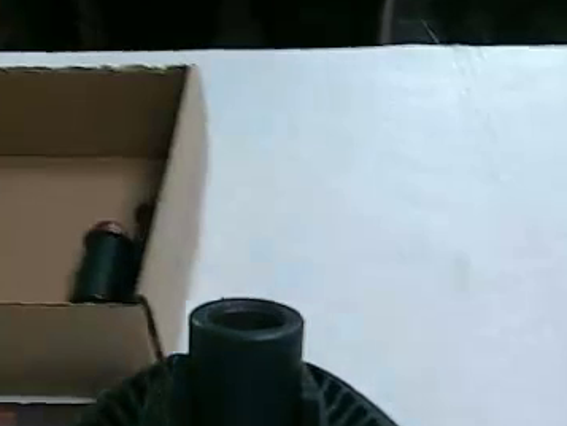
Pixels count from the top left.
what's the real distance the spot at <269, 174> to the spot at <161, 147>
Use centimetres.
Answer:
6 centimeters
Estimate the real-world distance between the spot at <15, 142> and the spot at <286, 374>. Use centimetres.
Answer:
30 centimeters
Determine whether the spot at <286, 374> or the spot at <161, 147> is closer to the camera.
Answer:
the spot at <286, 374>
camera to the spot at <269, 174> distance pls
Use centimetres.
Answer:
37 centimeters
